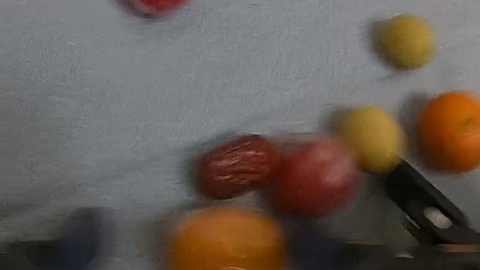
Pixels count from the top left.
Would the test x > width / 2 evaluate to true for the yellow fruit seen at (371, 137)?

Yes

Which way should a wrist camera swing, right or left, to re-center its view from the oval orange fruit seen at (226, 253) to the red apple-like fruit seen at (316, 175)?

Right

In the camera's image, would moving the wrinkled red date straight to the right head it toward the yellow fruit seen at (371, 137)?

Yes

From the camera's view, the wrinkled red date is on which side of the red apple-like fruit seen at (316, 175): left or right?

Left

